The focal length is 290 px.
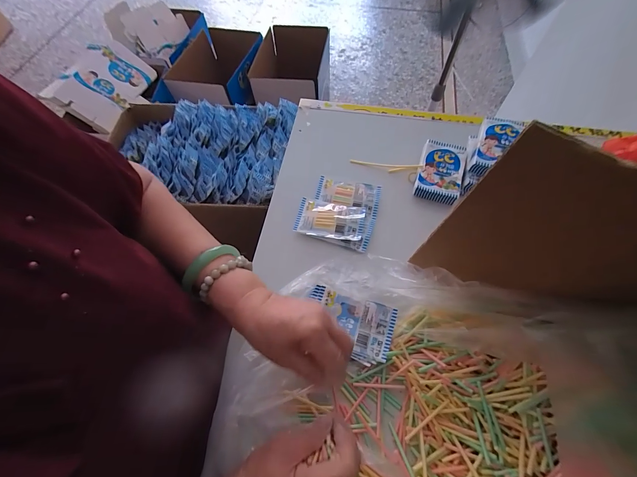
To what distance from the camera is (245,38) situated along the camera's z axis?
1069 mm

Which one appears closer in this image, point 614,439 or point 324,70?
point 614,439

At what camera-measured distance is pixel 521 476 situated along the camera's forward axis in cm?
26.3

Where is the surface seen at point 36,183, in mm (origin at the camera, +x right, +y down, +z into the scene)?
(-191, -37, 200)

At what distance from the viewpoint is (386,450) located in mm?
321

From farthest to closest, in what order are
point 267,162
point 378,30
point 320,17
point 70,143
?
point 320,17 → point 378,30 → point 267,162 → point 70,143

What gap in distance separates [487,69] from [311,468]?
6.425 feet

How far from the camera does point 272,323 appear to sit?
28.7 centimetres

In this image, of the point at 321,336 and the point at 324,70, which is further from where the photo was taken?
the point at 324,70

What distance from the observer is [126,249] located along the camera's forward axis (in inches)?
9.67

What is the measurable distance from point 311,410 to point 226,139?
0.58 metres

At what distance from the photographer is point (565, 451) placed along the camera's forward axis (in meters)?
0.26

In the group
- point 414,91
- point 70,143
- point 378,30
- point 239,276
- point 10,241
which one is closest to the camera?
point 10,241

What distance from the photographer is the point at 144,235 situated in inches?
12.42

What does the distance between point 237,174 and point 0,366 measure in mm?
505

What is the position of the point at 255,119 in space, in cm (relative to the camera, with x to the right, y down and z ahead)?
(-15.0, -28.5, 69.6)

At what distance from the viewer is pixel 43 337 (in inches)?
7.00

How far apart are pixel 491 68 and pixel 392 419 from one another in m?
1.88

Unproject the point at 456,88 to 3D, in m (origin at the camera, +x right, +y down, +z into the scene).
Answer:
(0.782, -0.849, 1.622)

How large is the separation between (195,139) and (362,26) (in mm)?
1660

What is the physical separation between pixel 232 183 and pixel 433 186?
39.9cm

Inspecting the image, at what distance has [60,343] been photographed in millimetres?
185

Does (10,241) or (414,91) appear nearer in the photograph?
(10,241)
